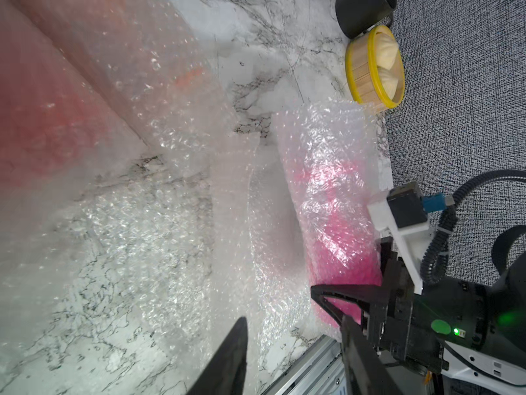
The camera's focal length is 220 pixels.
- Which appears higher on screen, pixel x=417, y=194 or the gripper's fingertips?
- pixel x=417, y=194
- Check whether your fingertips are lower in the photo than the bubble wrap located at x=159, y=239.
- yes
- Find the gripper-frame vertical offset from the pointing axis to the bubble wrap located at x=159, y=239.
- down: 4.5 cm
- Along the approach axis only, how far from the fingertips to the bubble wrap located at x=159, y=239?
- approximately 12.1 cm
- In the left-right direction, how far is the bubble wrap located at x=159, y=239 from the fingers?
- left: 13.3 cm
